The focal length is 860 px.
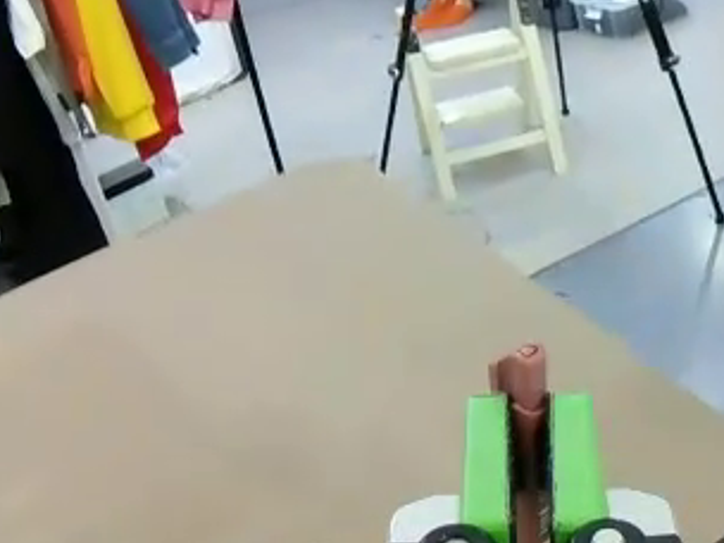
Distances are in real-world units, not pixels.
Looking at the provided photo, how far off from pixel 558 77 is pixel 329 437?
9.541ft

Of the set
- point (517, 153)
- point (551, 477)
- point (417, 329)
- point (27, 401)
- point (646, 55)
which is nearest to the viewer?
point (551, 477)

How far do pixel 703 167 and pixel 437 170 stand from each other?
2.861 feet

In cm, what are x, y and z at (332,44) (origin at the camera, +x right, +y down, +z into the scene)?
(-17.8, -119.7, 450.1)

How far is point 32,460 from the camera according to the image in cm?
59.5

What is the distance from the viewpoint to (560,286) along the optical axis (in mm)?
2260

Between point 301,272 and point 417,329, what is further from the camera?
point 301,272

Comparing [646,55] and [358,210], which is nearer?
[358,210]

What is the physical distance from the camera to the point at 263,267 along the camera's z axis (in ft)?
2.462

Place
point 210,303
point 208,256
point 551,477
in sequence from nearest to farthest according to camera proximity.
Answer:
point 551,477, point 210,303, point 208,256

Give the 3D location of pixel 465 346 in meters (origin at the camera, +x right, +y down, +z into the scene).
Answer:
(0.069, 0.051, 0.584)

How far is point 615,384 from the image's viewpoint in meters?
0.509

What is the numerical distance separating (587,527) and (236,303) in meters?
0.614

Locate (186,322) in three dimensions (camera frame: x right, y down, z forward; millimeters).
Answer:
(-145, 43, 706)

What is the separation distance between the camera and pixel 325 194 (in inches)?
33.12

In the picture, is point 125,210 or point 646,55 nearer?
point 125,210

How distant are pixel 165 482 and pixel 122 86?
4.398 feet

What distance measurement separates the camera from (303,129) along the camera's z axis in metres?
3.529

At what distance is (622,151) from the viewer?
2807 millimetres

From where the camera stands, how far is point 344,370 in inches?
23.45

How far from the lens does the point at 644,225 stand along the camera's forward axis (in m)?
2.399

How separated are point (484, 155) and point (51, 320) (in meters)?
2.205

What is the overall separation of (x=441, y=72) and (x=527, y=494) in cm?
268.4
